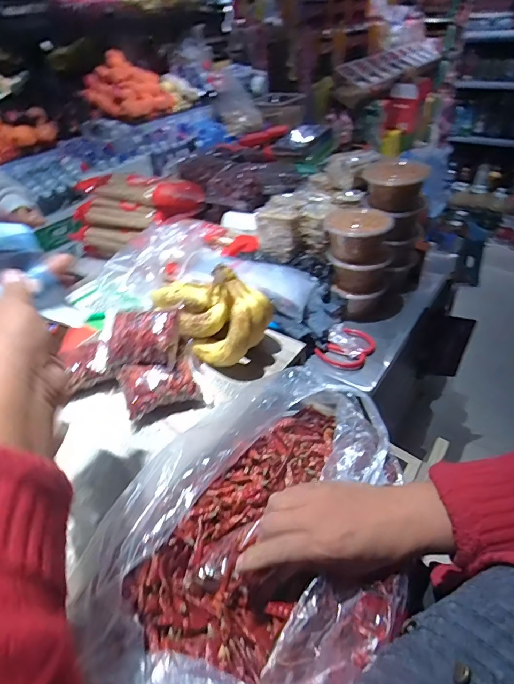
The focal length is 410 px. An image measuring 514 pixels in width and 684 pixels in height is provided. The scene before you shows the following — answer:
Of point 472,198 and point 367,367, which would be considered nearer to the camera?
point 367,367

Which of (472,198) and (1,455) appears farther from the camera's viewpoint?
(472,198)

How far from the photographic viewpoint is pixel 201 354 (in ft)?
1.997

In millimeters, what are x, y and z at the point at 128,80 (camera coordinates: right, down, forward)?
(-674, -1374, 2160)

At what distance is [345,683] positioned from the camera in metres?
0.301

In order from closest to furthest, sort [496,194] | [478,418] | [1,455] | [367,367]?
[1,455], [367,367], [478,418], [496,194]

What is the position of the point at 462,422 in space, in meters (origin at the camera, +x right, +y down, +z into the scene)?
(0.757, 0.296, 1.517)

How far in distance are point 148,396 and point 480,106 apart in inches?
97.37

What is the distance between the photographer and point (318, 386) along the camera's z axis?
458 mm

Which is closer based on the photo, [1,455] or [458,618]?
[1,455]

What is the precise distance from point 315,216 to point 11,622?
0.676 meters

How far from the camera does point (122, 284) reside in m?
0.712

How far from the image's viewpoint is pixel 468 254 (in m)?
2.213

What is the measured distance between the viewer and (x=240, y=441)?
1.361 feet

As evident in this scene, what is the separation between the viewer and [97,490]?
46.9 centimetres

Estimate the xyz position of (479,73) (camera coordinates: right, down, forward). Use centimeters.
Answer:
(109.2, -132.0, 202.5)

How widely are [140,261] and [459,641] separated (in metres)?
0.639

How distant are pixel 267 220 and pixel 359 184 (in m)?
0.194

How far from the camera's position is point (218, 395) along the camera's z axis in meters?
0.557

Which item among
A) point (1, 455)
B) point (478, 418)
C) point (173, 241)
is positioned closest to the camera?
point (1, 455)

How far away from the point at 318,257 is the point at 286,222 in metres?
0.084

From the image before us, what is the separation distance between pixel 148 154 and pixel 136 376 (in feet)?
5.939

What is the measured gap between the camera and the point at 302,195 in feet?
2.574
